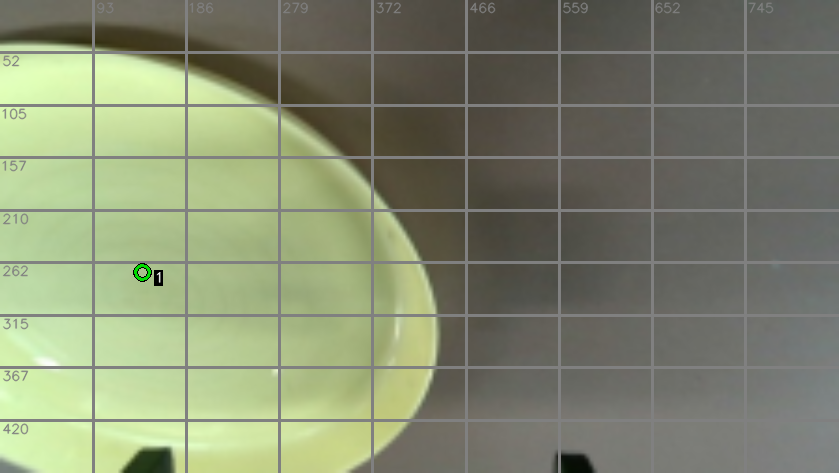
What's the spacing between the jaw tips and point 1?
9.6 centimeters
